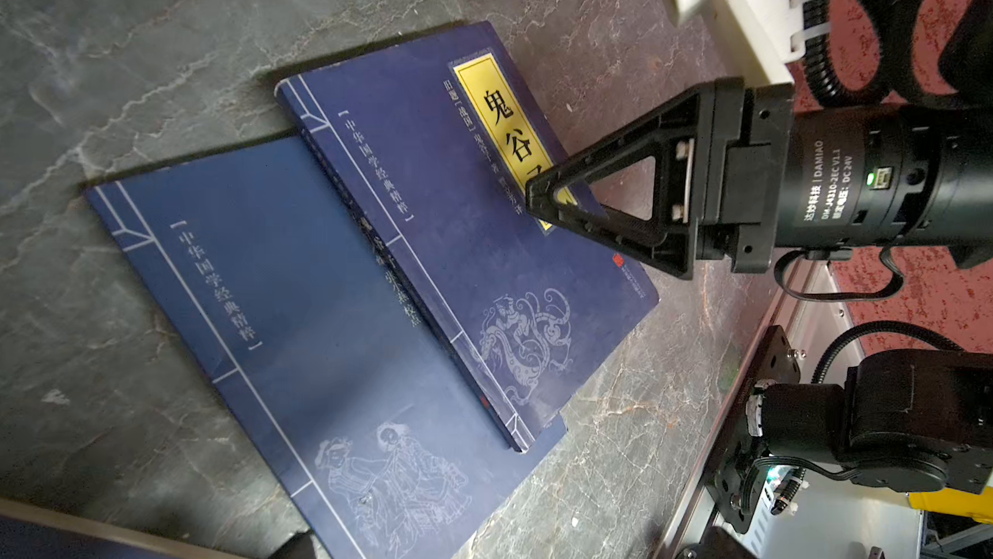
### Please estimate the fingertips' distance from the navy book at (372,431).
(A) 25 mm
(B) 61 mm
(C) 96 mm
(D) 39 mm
(C) 96 mm

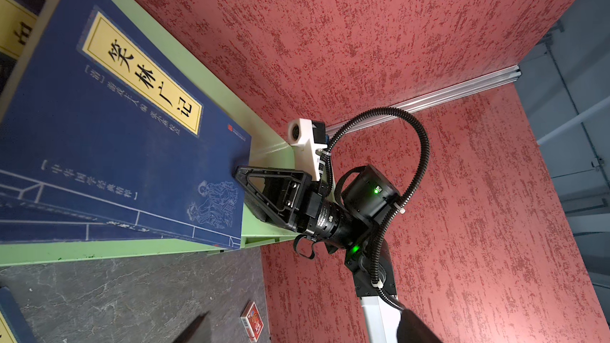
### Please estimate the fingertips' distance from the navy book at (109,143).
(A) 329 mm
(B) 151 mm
(B) 151 mm

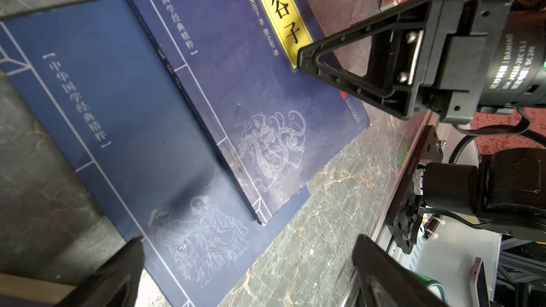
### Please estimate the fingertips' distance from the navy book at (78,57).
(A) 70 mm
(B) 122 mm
(B) 122 mm

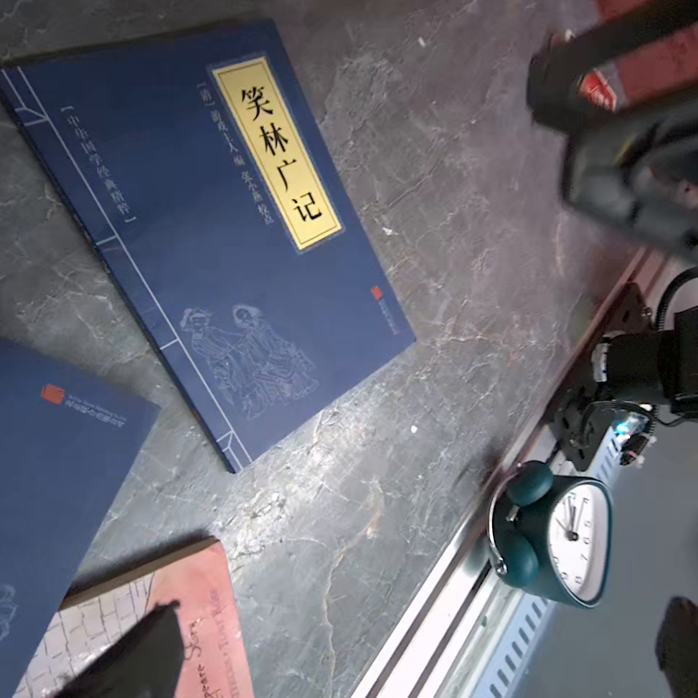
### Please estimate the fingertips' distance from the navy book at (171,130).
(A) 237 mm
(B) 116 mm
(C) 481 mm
(A) 237 mm

